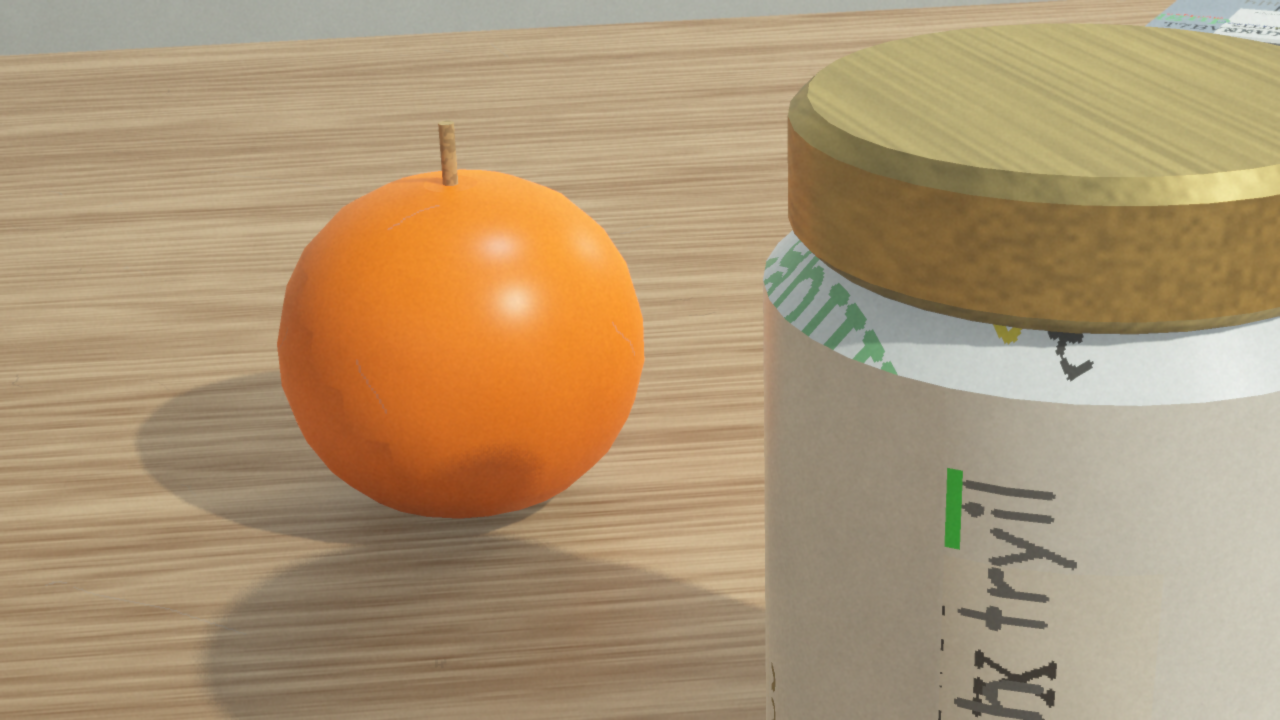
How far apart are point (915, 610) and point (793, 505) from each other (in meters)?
0.02

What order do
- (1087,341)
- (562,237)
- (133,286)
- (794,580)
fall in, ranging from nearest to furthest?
(1087,341) < (794,580) < (562,237) < (133,286)

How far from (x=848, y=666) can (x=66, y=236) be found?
0.31 metres

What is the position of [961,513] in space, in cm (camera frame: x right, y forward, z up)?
(3.0, 18.1, -1.5)

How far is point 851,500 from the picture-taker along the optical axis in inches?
7.45

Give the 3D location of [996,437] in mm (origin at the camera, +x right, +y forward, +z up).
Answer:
(33, 176, -7)

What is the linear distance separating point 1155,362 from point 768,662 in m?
0.07

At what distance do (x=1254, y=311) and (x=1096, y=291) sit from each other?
0.01 meters

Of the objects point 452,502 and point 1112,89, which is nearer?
point 1112,89

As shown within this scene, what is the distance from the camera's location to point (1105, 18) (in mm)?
626

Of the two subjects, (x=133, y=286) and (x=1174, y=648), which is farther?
(x=133, y=286)

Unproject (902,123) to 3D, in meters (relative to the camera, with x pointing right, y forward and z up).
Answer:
(0.025, 0.185, 0.023)

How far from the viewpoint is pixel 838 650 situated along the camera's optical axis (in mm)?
198

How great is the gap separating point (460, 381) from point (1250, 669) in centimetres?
13.8

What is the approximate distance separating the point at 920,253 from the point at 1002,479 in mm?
22

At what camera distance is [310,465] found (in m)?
0.34

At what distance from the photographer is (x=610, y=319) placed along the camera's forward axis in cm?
30.2

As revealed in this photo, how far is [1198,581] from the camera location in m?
0.18

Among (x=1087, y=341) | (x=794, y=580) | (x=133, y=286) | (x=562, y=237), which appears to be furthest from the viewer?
(x=133, y=286)

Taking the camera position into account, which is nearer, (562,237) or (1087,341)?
(1087,341)

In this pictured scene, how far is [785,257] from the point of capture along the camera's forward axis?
0.665 ft

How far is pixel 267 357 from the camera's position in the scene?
0.39 m

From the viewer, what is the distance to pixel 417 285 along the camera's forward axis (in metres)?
0.29
